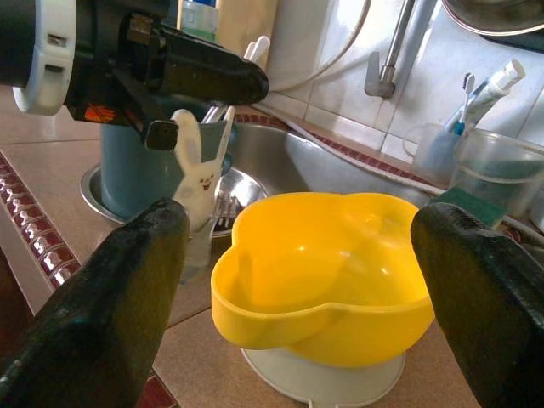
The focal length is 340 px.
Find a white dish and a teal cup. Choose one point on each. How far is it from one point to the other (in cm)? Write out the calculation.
White dish: pixel (322, 381), depth ≈ 16.1 cm
Teal cup: pixel (145, 166), depth ≈ 21.5 cm
Gap in the image plane ≈ 14.9 cm
Depth gap = 21.5 − 16.1 = 5.4 cm
Total distance = √(gap in the image plane² + depth gap²) = √(14.9² + 5.4²) = 15.8 cm
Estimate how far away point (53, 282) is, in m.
0.20
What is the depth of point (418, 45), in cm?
57.3
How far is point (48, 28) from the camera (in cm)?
12.0
